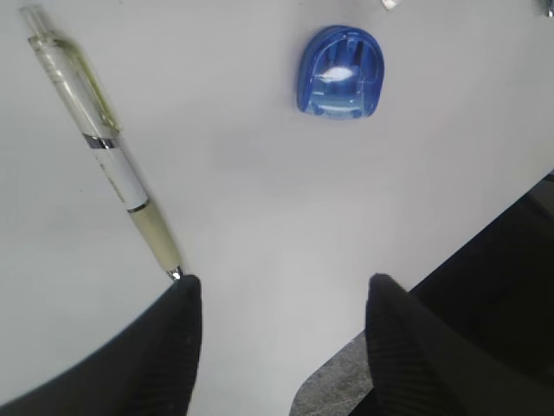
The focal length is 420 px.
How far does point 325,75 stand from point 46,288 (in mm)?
181

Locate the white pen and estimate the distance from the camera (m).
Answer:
(103, 152), 0.194 m

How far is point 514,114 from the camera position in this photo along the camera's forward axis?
0.222 meters

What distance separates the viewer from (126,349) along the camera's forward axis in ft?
0.266

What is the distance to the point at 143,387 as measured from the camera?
0.241 feet

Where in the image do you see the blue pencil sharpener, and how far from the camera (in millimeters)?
[339,73], 186 millimeters

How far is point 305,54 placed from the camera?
0.192 m

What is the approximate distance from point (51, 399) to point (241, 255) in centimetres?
17.1

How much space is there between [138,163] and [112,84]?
38 millimetres

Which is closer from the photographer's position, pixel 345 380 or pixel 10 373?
pixel 10 373

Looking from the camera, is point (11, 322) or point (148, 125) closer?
point (148, 125)

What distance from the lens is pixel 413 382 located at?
86mm

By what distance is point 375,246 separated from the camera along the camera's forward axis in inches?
9.65

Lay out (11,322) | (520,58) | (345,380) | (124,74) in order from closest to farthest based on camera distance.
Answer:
(124,74) < (520,58) < (11,322) < (345,380)

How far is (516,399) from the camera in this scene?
6.5 centimetres

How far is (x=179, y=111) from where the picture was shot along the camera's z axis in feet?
0.650

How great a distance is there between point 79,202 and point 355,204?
14.1cm

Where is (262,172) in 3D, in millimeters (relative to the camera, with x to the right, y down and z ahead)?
(-7, -11, 216)

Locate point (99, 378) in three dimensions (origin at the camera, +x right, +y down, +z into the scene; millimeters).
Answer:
(-30, 31, 72)
